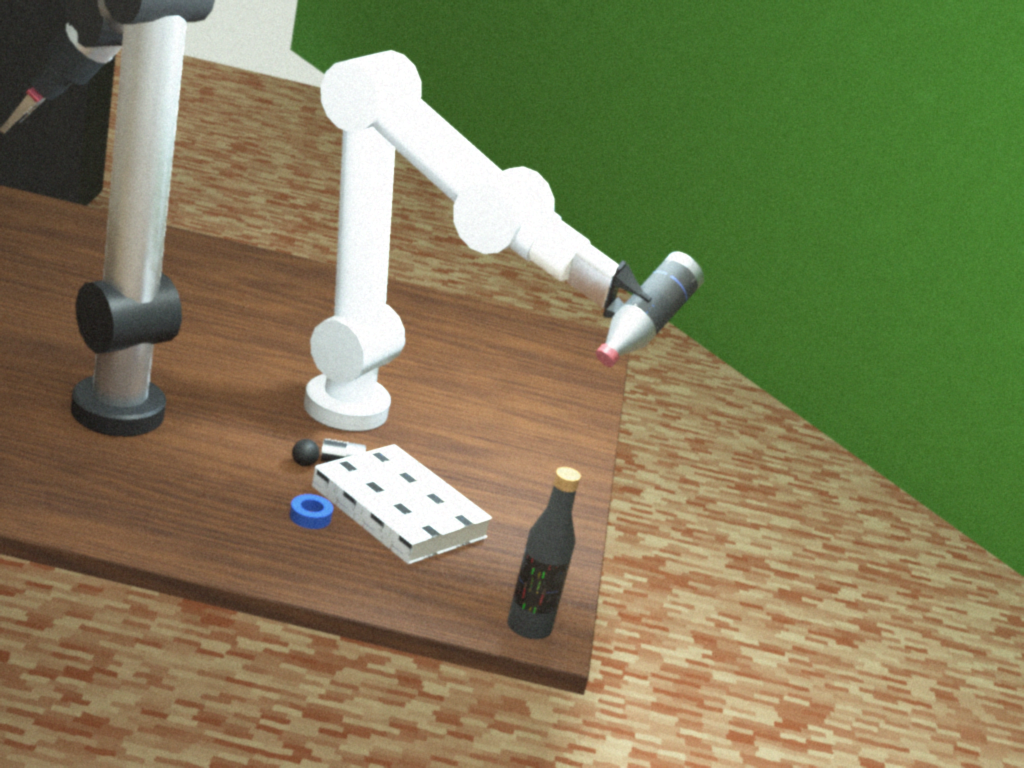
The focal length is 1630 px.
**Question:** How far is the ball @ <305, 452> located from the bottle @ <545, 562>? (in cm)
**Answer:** 46 cm

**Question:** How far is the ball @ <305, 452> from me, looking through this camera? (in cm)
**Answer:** 232 cm

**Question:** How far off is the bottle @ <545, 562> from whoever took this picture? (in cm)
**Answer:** 203 cm

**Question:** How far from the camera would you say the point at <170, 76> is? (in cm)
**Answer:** 212 cm

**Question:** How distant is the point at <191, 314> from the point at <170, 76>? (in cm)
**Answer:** 65 cm

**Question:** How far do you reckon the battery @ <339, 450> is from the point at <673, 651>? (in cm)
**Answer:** 149 cm

